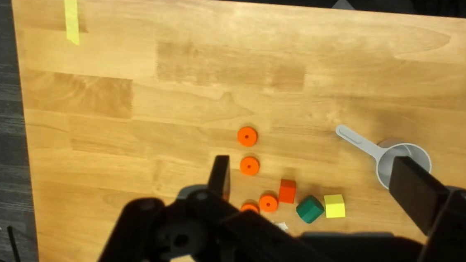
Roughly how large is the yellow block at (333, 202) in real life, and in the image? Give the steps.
True span: about 4.1 cm
Opposite edges: (333, 194), (335, 217)
Apparent span = sqrt((335 - 333)^2 + (217 - 194)^2) = 23 px
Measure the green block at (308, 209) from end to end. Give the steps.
True span: about 4.7 cm
Opposite edges: (300, 218), (318, 200)
Apparent span = sqrt((318 - 300)^2 + (218 - 200)^2) = 25 px
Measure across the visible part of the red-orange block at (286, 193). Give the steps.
True span: about 4.3 cm
Opposite edges: (285, 203), (289, 179)
Apparent span = sqrt((289 - 285)^2 + (203 - 179)^2) = 24 px
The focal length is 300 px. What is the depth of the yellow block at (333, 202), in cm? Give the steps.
Distance from the camera = focal length * true span / apparent span = 300 * 4.1 / 23 = 53.5 cm
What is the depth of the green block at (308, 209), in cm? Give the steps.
Distance from the camera = focal length * true span / apparent span = 300 * 4.7 / 25 = 56.4 cm
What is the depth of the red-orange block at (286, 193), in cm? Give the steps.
Distance from the camera = focal length * true span / apparent span = 300 * 4.3 / 24 = 53.8 cm
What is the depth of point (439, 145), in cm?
53.9
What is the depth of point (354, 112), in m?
0.540
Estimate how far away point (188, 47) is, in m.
0.542
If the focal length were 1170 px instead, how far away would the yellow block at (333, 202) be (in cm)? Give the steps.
Distance from the camera = focal length * true span / apparent span = 1170 * 4.1 / 23 = 208.6 cm
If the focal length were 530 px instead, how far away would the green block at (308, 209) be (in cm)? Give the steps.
Distance from the camera = focal length * true span / apparent span = 530 * 4.7 / 25 = 99.6 cm
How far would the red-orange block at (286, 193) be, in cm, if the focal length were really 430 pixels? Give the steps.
Distance from the camera = focal length * true span / apparent span = 430 * 4.3 / 24 = 77.0 cm
